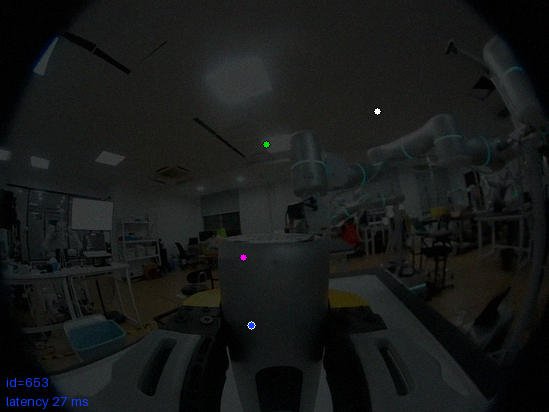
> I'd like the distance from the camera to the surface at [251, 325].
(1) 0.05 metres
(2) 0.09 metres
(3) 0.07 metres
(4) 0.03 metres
(3)
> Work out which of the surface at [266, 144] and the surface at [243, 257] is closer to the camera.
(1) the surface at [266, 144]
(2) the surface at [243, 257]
(2)
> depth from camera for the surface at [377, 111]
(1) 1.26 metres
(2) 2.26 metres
(2)
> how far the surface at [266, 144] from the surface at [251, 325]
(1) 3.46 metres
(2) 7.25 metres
(1)
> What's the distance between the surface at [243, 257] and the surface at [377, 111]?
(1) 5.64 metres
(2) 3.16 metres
(2)
